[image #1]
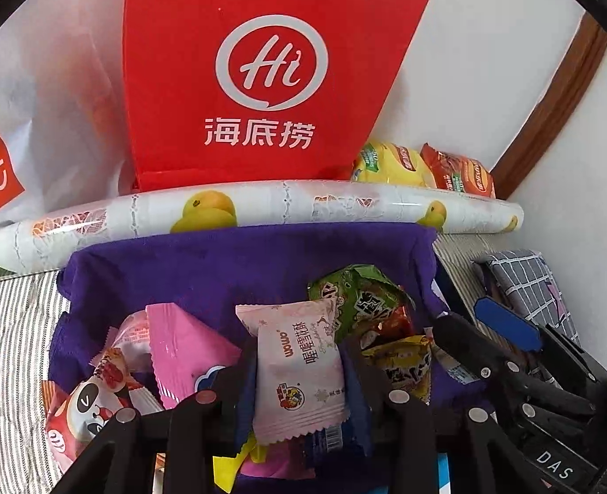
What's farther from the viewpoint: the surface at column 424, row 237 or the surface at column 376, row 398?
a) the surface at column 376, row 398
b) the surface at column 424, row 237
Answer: b
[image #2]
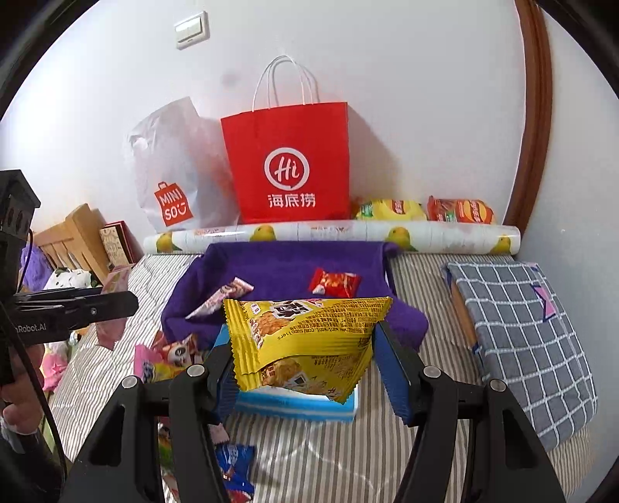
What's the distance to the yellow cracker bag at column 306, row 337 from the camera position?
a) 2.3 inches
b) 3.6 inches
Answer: b
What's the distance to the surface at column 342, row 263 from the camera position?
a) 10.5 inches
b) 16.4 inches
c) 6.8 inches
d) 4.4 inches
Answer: b
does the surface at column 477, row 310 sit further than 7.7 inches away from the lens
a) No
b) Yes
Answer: b
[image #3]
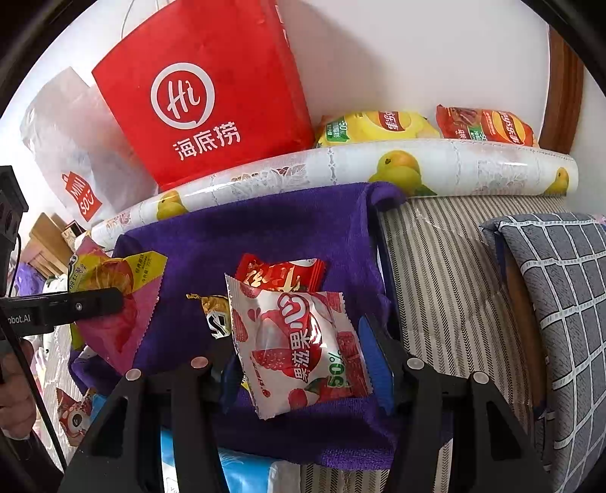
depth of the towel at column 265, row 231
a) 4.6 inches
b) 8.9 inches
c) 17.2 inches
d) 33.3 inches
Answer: b
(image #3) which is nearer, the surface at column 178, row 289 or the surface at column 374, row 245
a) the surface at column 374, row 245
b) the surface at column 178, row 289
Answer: a
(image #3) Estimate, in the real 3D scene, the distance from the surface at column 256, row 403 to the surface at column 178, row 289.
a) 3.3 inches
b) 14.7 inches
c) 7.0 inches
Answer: c
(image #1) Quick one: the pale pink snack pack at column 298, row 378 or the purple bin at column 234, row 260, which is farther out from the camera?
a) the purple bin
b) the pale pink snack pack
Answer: a
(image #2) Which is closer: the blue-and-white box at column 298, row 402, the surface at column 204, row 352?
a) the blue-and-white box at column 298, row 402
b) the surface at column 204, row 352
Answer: a
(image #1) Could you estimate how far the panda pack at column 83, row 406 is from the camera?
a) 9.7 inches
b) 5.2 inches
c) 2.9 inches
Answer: c
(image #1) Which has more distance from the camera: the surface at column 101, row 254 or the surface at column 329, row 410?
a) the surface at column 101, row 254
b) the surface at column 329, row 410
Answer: a
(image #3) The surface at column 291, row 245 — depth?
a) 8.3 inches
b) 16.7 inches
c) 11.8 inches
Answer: a
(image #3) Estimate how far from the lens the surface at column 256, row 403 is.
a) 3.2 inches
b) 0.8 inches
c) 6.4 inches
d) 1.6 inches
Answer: a
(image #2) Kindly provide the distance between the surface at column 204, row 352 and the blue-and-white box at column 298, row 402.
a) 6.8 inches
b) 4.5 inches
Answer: a
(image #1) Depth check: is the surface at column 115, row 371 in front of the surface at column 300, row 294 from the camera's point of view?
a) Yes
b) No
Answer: a
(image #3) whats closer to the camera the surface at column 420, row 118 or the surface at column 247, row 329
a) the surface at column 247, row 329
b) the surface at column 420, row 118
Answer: a
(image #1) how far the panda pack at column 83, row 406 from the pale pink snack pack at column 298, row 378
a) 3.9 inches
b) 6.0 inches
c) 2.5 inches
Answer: a
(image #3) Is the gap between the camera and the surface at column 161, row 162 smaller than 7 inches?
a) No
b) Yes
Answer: a
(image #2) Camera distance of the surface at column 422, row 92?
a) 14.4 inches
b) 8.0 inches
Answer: a
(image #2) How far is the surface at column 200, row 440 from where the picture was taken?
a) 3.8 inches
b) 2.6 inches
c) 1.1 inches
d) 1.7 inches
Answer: d
